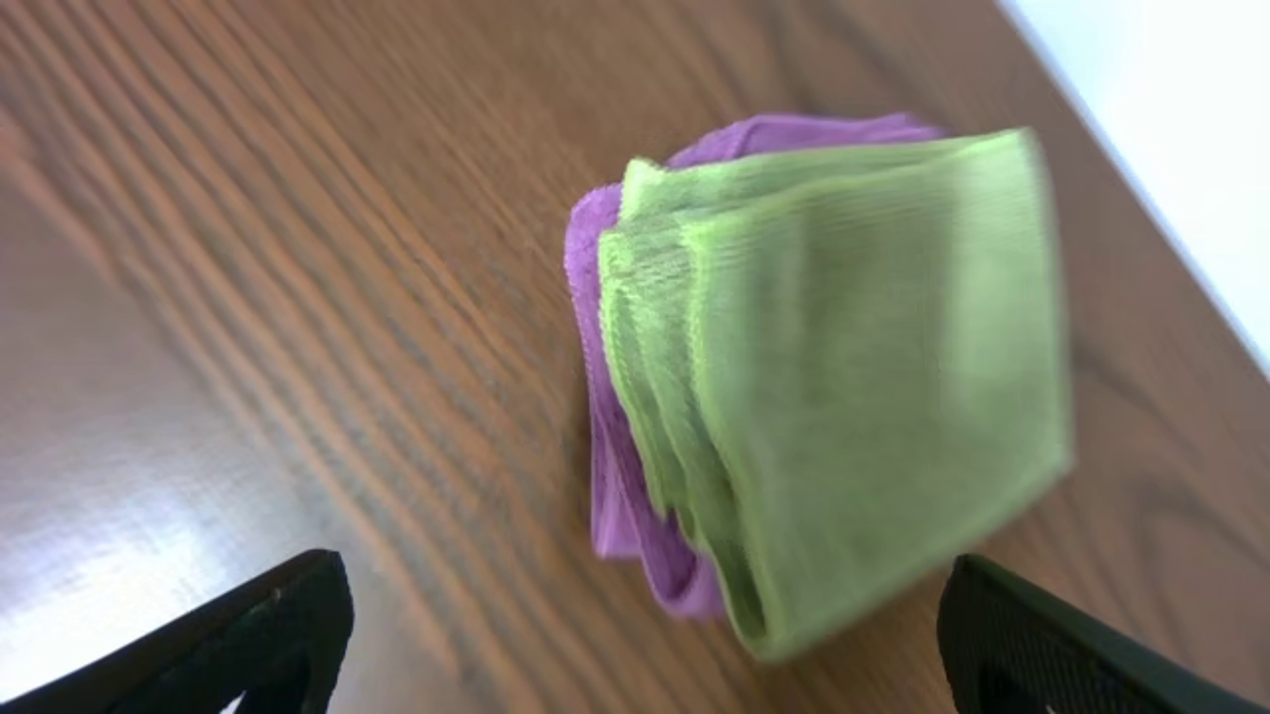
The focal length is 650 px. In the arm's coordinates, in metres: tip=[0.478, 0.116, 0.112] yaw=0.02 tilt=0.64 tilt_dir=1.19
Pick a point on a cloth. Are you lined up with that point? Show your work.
Cloth: pixel (632, 534)
Where the gripper would land if it went straight down: (532, 504)
Error right in the picture ≈ 0.029 m
Error up in the picture ≈ -0.008 m
Picture right, in the arm's axes = (cos(yaw), sin(yaw)) = (cos(0.02), sin(0.02)) = (1.000, 0.020)
Picture up, in the arm's axes = (-sin(yaw), cos(yaw)) = (-0.020, 1.000)
Move = error right × picture right + error up × picture up = 0.029 × (1.000, 0.020) + (-0.008) × (-0.020, 1.000) = (0.029, -0.007) m
New position = tip + move = (0.478, 0.116) + (0.029, -0.007) = (0.507, 0.109) m
Distance to move = √(0.029² + (-0.007)²) = 0.030 m
Lined up (within 0.02 m)? 0.030 ≥ 0.02, so no
